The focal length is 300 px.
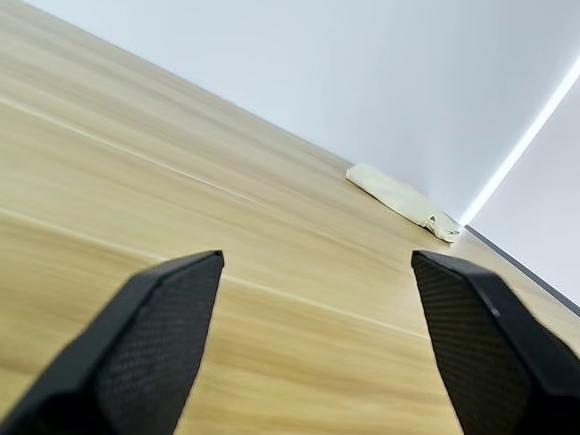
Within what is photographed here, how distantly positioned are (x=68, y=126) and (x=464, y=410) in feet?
1.027

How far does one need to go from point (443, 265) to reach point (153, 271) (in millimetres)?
72

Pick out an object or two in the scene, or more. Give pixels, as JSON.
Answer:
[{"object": "small pale folded cloth", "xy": [401, 198]}]

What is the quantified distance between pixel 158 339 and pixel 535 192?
969 millimetres

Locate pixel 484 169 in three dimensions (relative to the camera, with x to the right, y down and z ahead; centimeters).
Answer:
(52.0, -12.7, 82.9)

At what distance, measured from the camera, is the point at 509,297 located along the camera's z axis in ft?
0.207

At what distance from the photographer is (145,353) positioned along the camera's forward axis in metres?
0.059

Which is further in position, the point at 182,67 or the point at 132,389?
the point at 182,67

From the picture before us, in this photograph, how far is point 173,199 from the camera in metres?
0.235

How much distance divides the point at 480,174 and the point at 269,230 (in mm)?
786

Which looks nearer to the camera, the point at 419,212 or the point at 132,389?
the point at 132,389

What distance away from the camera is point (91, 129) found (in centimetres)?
27.0

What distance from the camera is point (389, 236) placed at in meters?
0.454

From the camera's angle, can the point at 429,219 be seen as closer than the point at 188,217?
No

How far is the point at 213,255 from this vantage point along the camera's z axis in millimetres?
93

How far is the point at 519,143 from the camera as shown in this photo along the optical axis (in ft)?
2.680

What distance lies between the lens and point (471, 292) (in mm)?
66

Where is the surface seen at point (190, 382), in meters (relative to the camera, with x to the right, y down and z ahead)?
(-0.026, 0.044, 0.078)
